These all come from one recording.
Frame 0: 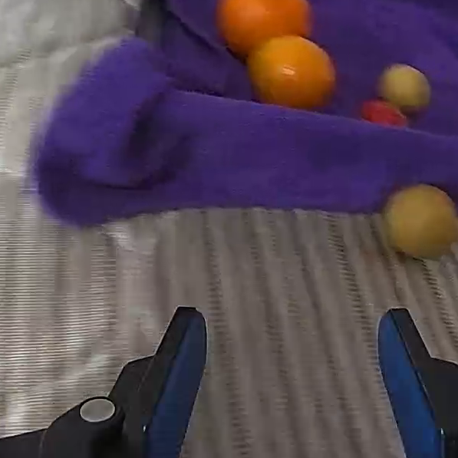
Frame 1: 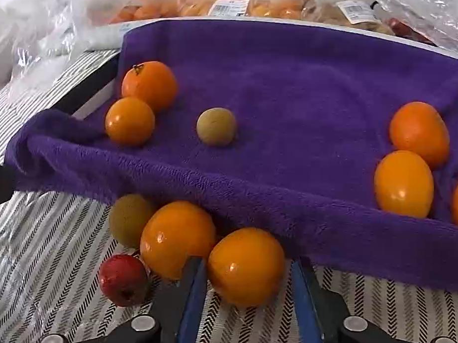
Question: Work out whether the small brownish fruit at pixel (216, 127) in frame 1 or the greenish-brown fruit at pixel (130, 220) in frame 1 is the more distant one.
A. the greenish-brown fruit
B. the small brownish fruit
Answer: B

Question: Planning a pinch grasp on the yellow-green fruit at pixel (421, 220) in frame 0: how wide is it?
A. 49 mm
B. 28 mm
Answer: B

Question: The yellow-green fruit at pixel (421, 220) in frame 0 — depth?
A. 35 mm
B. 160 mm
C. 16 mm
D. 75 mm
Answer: B

